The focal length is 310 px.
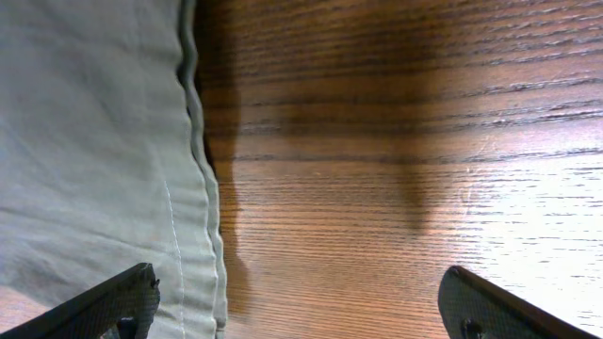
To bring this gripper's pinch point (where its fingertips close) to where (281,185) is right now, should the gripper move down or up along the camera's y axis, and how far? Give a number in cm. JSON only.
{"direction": "up", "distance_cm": 2.8}

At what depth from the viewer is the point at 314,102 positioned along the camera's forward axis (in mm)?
101

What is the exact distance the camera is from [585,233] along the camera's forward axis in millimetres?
95

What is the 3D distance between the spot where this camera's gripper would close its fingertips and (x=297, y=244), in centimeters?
3.5

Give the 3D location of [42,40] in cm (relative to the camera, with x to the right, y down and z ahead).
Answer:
(-10.2, -5.1, 12.1)

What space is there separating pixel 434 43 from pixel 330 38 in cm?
3.0

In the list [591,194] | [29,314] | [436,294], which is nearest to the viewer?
[591,194]

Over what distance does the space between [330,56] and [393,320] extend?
11.3 centimetres

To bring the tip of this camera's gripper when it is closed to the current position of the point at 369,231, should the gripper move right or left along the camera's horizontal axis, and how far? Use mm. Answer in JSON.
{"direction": "right", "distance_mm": 27}

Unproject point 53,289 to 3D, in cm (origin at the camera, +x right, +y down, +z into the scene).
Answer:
(-16.6, 8.2, 20.4)

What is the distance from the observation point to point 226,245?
142 millimetres

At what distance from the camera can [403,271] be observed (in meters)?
0.120

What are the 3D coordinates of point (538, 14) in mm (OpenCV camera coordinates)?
(60, -39, 76)

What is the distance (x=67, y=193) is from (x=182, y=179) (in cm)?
7.5

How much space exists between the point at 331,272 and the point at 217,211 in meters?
0.056

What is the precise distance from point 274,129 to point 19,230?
0.184 m

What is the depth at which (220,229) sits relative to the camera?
13.8 centimetres

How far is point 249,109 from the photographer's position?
0.358 feet

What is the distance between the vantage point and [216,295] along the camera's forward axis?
159 millimetres

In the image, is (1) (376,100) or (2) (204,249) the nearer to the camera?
(1) (376,100)

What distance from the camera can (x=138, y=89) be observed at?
118mm

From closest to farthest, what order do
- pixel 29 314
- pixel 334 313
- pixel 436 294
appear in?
pixel 436 294, pixel 334 313, pixel 29 314

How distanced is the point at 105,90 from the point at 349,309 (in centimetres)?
13.9

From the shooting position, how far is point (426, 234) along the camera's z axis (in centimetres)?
11.1

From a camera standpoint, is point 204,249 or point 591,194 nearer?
point 591,194

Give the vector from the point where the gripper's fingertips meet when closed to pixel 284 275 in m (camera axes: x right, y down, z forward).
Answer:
(-0.007, 0.014, 0.045)
